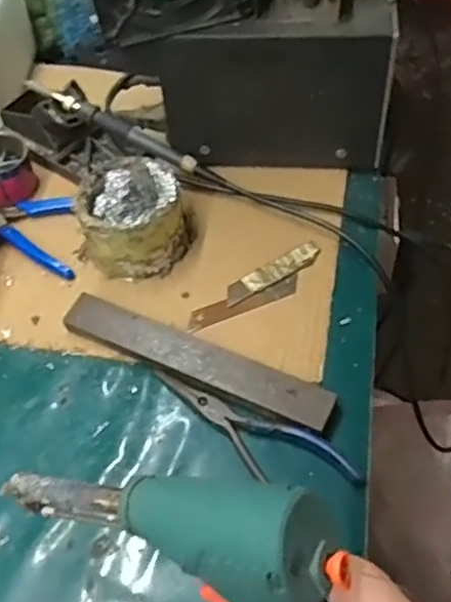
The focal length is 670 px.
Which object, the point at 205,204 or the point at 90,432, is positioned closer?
the point at 90,432

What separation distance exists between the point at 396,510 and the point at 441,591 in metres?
0.087

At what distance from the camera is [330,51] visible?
1.707 ft

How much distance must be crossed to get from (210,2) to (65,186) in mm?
213

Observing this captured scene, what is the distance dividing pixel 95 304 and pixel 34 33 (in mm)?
388

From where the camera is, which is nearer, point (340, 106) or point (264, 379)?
point (264, 379)

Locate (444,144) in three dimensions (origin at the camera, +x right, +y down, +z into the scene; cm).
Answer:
(51.4, -37.0, 159.5)

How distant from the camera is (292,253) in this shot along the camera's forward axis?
538 millimetres

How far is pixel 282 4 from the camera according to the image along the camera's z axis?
1.702ft

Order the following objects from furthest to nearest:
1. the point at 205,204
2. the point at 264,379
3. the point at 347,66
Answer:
the point at 205,204 → the point at 347,66 → the point at 264,379

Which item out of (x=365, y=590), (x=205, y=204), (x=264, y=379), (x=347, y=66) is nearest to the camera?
(x=365, y=590)

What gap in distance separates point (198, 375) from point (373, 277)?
16.4 centimetres

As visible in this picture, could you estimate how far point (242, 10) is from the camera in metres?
0.507

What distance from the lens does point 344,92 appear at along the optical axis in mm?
544

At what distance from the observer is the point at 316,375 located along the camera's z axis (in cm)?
47.4

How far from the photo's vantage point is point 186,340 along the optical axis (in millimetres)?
490

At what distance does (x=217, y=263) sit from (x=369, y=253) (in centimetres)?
12.1

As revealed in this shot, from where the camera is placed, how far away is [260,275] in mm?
528

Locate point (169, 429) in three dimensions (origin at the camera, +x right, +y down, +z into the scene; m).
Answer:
(-0.039, 0.088, 0.461)

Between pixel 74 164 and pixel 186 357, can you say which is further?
pixel 74 164

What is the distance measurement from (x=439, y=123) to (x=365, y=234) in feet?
3.921

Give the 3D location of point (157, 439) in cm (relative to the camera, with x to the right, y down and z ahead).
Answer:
(-4.7, 9.4, 45.8)

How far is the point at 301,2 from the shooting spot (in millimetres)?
516
